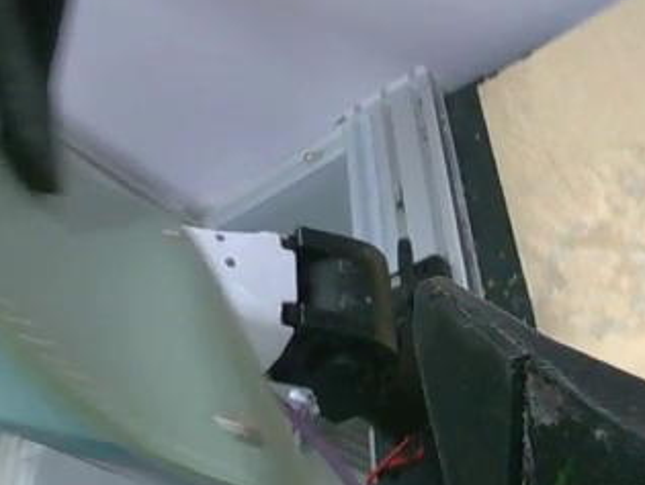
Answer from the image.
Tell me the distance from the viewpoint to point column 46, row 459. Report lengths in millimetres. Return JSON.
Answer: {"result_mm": 800}
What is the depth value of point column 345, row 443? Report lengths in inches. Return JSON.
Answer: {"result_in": 21.6}
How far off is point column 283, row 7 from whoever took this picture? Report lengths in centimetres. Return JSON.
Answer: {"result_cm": 64.2}
